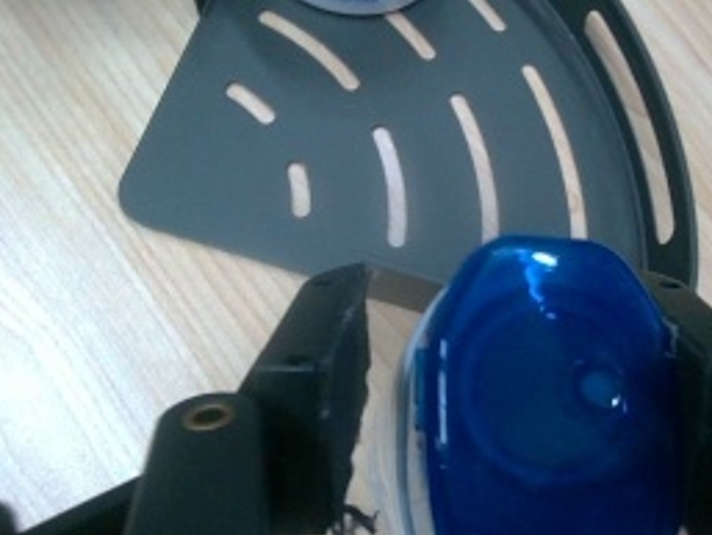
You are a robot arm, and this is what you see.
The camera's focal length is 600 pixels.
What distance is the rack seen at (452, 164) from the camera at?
0.264m

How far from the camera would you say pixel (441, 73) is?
0.279m

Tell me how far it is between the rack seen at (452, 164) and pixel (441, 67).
0.050m

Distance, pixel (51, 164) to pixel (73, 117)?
0.022m

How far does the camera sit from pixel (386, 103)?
0.272m

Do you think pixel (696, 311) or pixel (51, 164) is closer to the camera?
pixel (696, 311)

